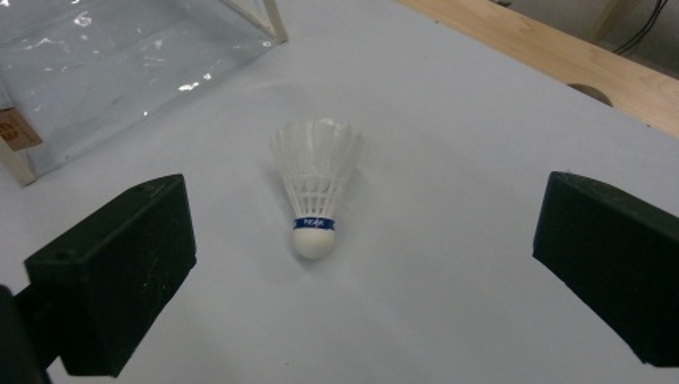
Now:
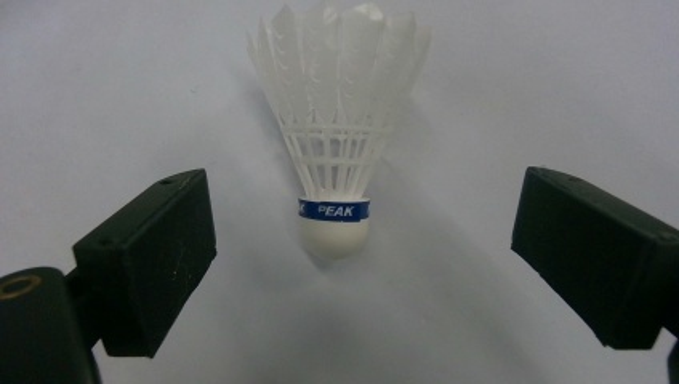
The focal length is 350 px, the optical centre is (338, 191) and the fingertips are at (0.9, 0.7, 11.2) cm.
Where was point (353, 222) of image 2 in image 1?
[324, 229]
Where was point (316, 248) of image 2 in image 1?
[301, 247]
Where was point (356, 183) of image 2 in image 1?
[326, 207]
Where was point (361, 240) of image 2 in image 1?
[329, 242]
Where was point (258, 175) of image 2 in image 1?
[269, 217]
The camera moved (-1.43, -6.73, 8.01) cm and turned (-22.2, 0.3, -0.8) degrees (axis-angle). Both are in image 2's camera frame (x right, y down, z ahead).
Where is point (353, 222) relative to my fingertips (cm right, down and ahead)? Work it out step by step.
Match in image 1: (324, 229)
Lens distortion: small
Without the rotation = (324, 229) rotated by (22.2, -0.3, 0.8) degrees = (322, 90)
Parallax in y = 90 - 222 = -132 px
Pixels from centre = 90 - 191 = -101 px
Depth = (focal length * move down - pixels from centre * move ahead) / parallax = (350 * (-6.73) - (-101) * 8.01) / (-132) = (-2355.5 - (-809.01)) / (-132) = -1546.49 / (-132) = 11.7 cm
Right of the camera = (x - centre x) * depth / focal length = (353 - 338) * 11.7 / 350 = 0.5 cm
Down from the camera = (y - centre y) * depth / focal length = (222 - 191) * 11.7 / 350 = 1.0 cm
Offset = (right, down, depth) - fingertips = (0.5, 1.0, 11.7) - (0.9, 0.7, 11.2) = (-0.4, 0.3, 0.5) cm
Would closing now pinch that exact spot? yes
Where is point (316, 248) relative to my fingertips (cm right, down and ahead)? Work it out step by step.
Match in image 1: (301, 247)
Lens distortion: small
Without the rotation = (301, 247) rotated by (22.2, -0.3, 0.8) degrees = (299, 109)
Parallax in y = 109 - 248 = -139 px
Pixels from centre = 109 - 191 = -82 px
Depth = (focal length * move down - pixels from centre * move ahead) / parallax = (350 * (-6.73) - (-82) * 8.01) / (-139) = (-2355.5 - (-656.82)) / (-139) = -1698.68 / (-139) = 12.2 cm
Right of the camera = (x - centre x) * depth / focal length = (316 - 338) * 12.2 / 350 = -0.8 cm
Down from the camera = (y - centre y) * depth / focal length = (248 - 191) * 12.2 / 350 = 2.0 cm
Offset = (right, down, depth) - fingertips = (-0.8, 2.0, 12.2) - (0.9, 0.7, 11.2) = (-1.7, 1.3, 1.0) cm
Would closing now pinch that exact spot? maybe
